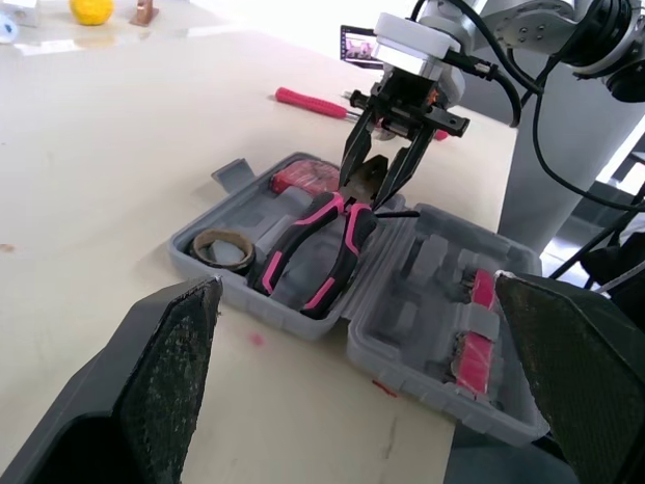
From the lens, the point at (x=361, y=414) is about 0.214 meters away.
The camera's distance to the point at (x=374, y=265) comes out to 0.285 meters.
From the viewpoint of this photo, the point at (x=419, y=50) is 0.273 meters away.
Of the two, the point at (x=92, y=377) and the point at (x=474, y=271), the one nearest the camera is the point at (x=92, y=377).
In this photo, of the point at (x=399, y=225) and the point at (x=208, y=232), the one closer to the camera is the point at (x=208, y=232).
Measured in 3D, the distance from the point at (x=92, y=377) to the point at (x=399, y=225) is 0.289 meters.
